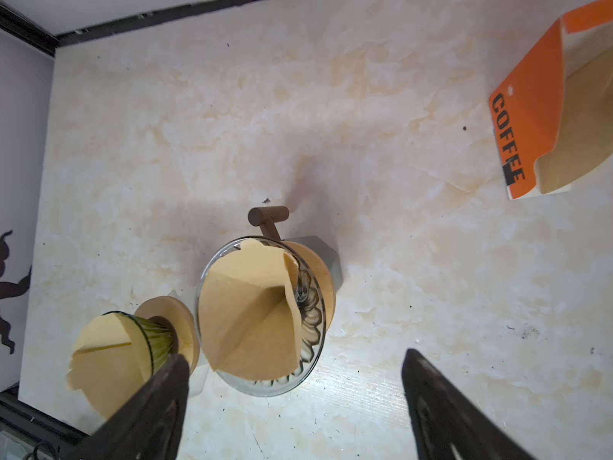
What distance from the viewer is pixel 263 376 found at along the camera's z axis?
0.190m

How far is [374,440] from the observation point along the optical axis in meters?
0.328

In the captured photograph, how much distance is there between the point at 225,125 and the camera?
39.6cm

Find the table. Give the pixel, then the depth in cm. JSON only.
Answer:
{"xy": [414, 279], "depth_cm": 31.8}

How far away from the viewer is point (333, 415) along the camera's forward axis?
1.121ft

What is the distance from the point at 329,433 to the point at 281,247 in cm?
28.4

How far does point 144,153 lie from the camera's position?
44.2cm

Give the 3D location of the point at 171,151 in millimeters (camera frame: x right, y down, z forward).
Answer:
(-232, -127, 425)

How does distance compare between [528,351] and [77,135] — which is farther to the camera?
[77,135]

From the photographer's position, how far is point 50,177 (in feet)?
1.680

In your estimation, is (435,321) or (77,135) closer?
(435,321)

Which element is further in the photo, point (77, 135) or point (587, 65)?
point (77, 135)

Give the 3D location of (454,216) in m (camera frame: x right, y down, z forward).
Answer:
(0.170, -0.016, 0.307)

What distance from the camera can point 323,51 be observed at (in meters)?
0.355

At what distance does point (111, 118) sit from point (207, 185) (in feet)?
0.857

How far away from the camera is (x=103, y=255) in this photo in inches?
18.23

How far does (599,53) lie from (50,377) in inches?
34.43

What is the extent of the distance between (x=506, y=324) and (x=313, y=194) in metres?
0.257
